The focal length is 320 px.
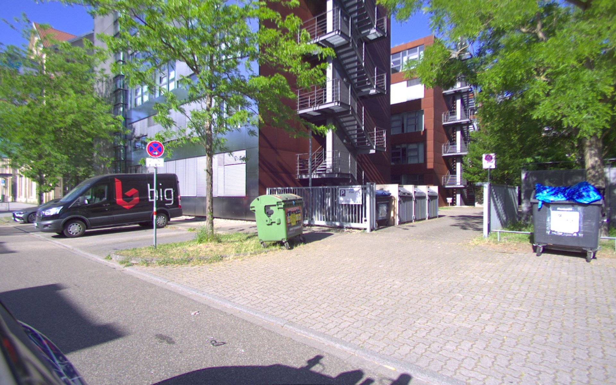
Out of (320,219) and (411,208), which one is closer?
(320,219)

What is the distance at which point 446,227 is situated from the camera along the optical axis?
1250 centimetres

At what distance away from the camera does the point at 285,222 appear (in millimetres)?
8204

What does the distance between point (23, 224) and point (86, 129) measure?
669 centimetres

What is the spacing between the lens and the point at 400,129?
35063mm

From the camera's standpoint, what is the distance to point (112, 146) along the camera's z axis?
25.4 m

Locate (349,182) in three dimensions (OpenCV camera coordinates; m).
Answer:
(2.27, -0.45, 15.69)

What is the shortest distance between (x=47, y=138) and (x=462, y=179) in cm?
3564

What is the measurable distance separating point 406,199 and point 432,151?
20.6 meters

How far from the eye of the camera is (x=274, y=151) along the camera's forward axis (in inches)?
609

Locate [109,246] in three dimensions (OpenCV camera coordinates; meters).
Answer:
(-6.20, 1.71, 10.26)

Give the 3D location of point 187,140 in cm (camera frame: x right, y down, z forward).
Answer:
(-319, -138, 884)

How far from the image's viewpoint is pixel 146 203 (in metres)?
14.3

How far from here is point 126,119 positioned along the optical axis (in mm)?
25223

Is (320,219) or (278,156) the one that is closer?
(320,219)

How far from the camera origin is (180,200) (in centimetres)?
1562

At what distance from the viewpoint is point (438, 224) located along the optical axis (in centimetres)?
1396

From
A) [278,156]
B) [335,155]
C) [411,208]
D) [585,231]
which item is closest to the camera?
[585,231]

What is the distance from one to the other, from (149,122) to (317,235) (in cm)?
1783

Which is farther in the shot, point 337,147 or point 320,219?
point 337,147

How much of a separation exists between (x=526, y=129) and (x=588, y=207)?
1240 centimetres

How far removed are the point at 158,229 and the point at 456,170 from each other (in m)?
33.9

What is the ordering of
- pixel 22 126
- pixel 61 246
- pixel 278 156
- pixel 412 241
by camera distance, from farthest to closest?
1. pixel 22 126
2. pixel 278 156
3. pixel 61 246
4. pixel 412 241
